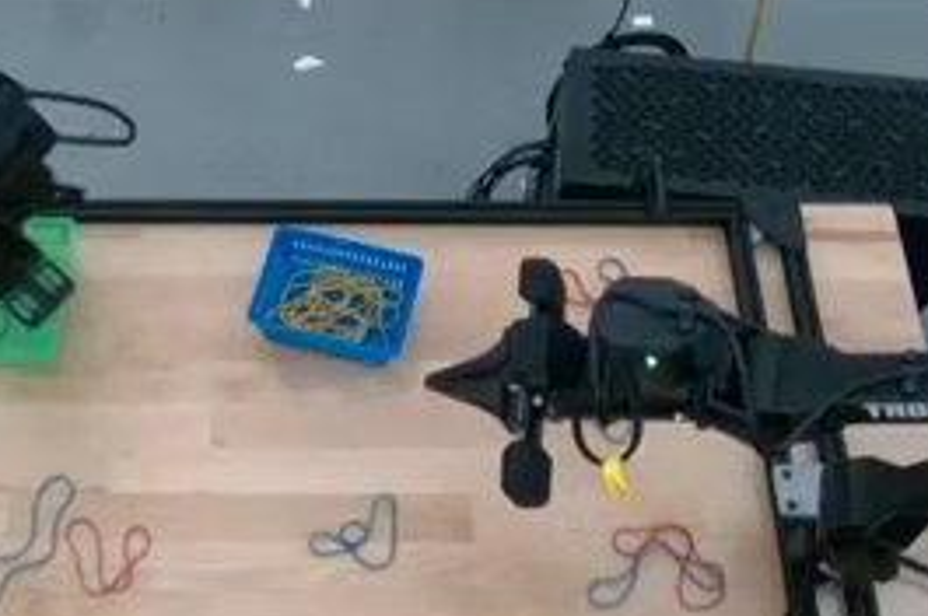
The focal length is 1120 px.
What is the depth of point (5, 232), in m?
0.94
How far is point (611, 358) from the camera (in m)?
0.81
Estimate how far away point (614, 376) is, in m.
0.81
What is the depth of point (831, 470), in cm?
92.5
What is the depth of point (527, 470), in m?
0.81
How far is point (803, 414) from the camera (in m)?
0.75
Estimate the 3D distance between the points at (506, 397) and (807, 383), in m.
0.21
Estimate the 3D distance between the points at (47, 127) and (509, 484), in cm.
44.6
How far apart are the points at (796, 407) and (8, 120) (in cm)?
60.4
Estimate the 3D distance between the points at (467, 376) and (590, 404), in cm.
10.3
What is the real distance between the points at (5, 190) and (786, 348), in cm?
61.8
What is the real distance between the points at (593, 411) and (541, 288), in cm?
10.3
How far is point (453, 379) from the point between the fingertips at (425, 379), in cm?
2.8
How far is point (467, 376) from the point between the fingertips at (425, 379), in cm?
3.5
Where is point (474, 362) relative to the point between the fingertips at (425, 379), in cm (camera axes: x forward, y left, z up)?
-2.4, -3.6, 1.4
